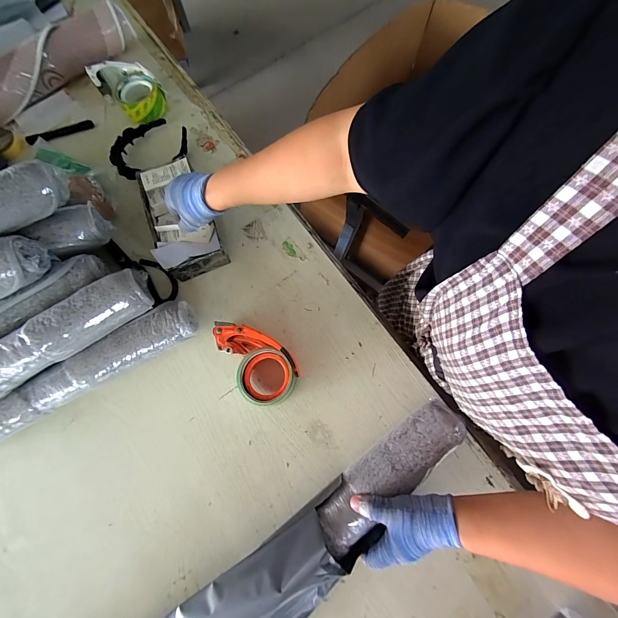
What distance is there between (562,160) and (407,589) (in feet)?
1.765

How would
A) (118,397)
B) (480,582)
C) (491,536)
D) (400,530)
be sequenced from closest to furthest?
(491,536) → (400,530) → (480,582) → (118,397)

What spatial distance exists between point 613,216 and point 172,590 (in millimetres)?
626

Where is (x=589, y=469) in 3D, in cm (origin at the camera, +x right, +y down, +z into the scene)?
(20.1, 11.5, 21.3)

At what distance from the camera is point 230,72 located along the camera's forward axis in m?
1.684

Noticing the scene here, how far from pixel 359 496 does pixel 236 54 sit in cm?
225.7

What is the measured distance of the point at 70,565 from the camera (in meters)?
0.430

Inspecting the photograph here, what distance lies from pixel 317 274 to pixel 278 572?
431 millimetres

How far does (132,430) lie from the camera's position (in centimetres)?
48.5

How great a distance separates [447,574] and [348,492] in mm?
189

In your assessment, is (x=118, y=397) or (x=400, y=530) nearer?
(x=400, y=530)

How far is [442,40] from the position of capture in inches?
41.73

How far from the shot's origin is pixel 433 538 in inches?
13.81

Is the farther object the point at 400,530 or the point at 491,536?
the point at 400,530

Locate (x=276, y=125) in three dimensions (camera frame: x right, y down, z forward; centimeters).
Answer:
(-20.1, -114.5, 185.4)

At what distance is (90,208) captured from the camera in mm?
477

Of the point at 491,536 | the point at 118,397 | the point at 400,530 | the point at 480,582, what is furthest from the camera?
the point at 118,397

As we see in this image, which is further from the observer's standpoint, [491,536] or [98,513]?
[98,513]

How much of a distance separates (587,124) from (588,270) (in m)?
0.077

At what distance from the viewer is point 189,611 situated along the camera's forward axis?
378mm

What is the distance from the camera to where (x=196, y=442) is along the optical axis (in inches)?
18.86

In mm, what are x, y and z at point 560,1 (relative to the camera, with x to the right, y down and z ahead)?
(124, -152, 146)

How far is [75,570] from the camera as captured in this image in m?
0.427
